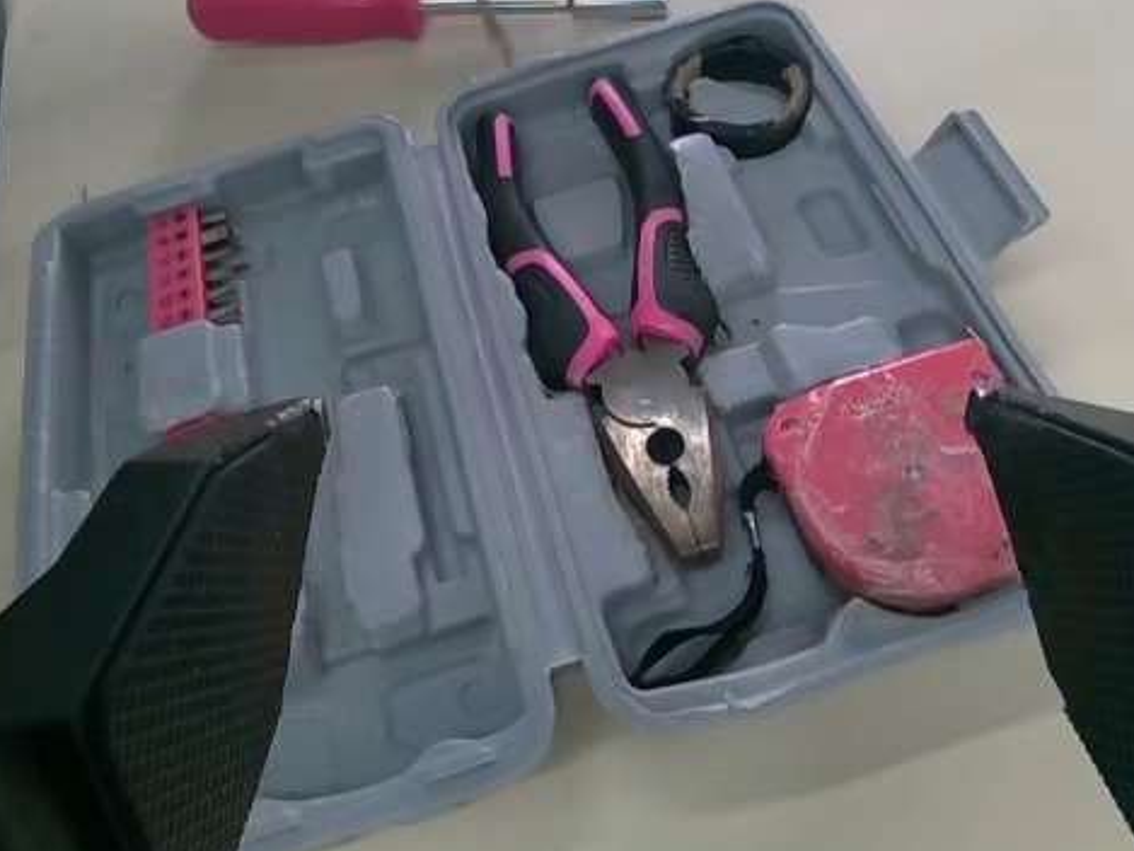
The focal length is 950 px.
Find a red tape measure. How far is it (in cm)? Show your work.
Pixel: (893, 484)
Endpoints: (866, 368), (942, 608)
Size in the image = sqrt((942 - 866)**2 + (608 - 368)**2) = 252 px
Actual size ~ 5.7 cm
Distance = focal length * actual size / size in the image = 950 * 5.7 / 252 = 21.5 cm
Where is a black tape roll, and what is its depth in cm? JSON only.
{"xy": [738, 83], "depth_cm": 29.5}
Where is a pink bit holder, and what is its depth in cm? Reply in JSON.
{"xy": [194, 269], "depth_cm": 27.4}
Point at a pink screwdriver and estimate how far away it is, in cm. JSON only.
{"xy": [337, 8], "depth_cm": 34.5}
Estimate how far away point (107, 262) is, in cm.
29.7
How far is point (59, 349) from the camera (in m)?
0.268
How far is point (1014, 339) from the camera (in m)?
0.224
